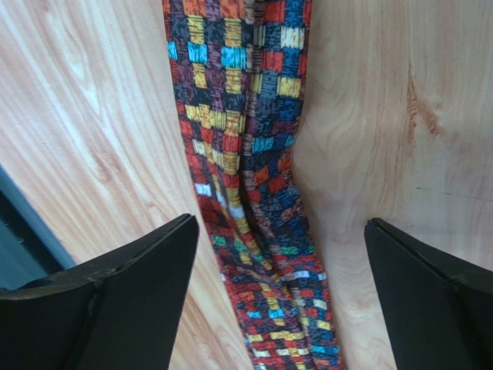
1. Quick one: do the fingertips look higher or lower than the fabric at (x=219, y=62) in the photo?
lower
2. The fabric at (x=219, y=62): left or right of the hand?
left
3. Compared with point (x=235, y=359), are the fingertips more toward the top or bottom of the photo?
top
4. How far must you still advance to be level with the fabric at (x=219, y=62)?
1.5 cm
